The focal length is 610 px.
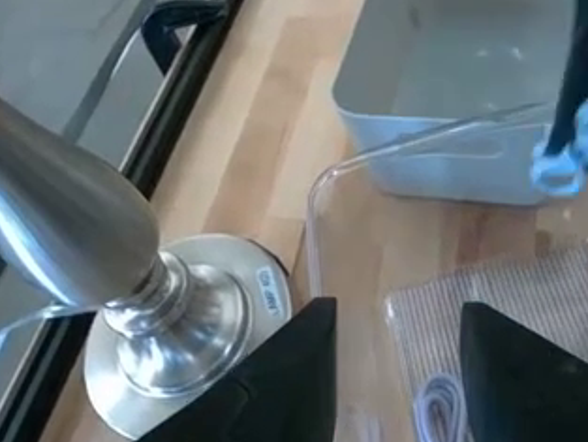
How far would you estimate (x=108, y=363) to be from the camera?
0.35 m

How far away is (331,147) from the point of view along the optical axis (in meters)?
0.44

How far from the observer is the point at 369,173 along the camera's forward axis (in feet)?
1.37

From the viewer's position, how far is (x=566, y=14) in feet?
1.43

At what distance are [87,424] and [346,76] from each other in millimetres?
265

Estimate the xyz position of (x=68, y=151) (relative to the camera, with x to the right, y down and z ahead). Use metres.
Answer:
(-0.087, -0.027, 0.244)

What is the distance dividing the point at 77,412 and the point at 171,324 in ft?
0.40

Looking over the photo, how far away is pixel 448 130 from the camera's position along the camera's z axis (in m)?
0.32

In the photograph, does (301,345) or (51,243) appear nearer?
(301,345)

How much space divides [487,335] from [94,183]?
19.9cm

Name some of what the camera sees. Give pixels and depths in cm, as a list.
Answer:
- grey open plastic bin (474, 34): 45.7 cm

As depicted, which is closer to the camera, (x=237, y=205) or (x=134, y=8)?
(x=237, y=205)

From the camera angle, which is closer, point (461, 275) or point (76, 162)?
point (76, 162)

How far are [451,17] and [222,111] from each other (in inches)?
7.80

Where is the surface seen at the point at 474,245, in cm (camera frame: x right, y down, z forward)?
(11.1, 1.5, 36.4)

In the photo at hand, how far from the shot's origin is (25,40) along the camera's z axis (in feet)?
8.25

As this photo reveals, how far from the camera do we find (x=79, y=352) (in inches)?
16.03

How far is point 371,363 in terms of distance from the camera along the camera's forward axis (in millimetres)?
345
